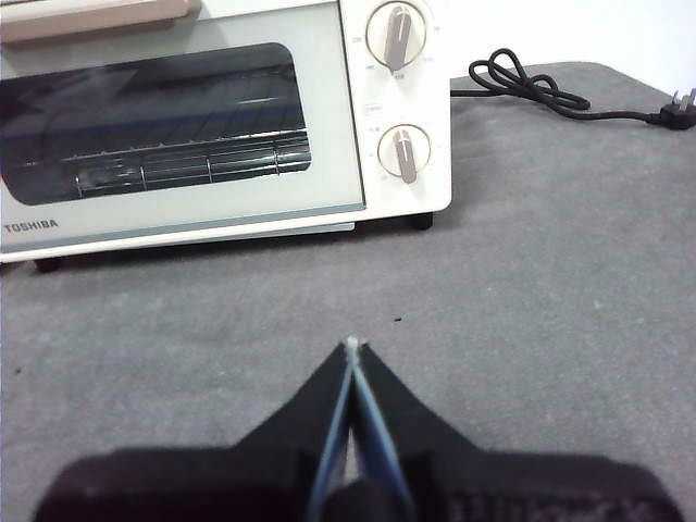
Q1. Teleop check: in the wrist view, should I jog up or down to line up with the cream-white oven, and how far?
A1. up 1.7cm

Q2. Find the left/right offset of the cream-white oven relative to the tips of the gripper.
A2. left 17.1cm

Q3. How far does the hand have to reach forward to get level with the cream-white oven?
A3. 23.6cm

